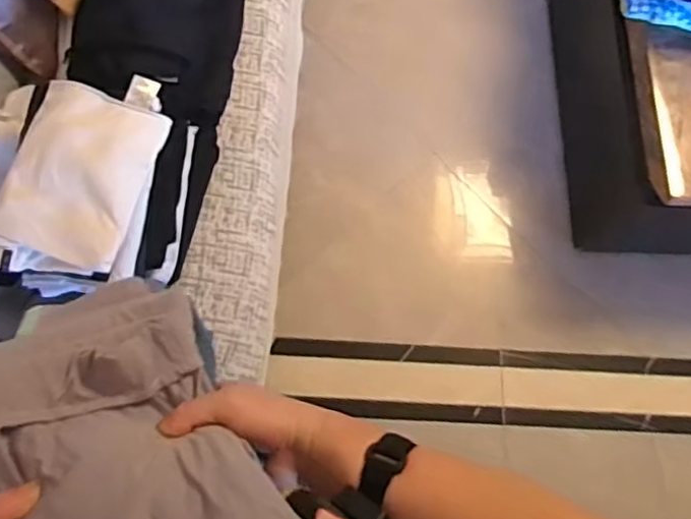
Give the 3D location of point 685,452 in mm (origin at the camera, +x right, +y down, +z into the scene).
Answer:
(733, 417, 1486)

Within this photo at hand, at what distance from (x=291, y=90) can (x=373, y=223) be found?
1.222ft

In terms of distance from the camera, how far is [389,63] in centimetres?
165.0

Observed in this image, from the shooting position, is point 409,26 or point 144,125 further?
point 409,26

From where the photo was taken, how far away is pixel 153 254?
92.8 cm

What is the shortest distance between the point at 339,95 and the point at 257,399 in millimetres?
1252

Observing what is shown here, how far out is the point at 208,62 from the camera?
1085mm

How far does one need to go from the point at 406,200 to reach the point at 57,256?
93.4 centimetres

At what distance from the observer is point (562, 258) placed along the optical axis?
1601mm

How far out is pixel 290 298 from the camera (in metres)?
1.49

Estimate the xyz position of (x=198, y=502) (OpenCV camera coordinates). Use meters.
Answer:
(-0.097, 0.158, 0.424)

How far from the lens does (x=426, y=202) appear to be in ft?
5.21

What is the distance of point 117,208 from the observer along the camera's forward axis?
0.85 m

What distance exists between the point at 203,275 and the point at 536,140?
3.204ft

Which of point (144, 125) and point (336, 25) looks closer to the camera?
point (144, 125)

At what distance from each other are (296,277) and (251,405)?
1.04 meters

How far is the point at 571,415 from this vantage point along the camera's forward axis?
152.7 cm

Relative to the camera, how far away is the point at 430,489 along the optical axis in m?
0.43

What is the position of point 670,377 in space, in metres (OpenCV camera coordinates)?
(0.745, 0.270, 1.574)

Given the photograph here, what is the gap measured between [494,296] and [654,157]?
463mm
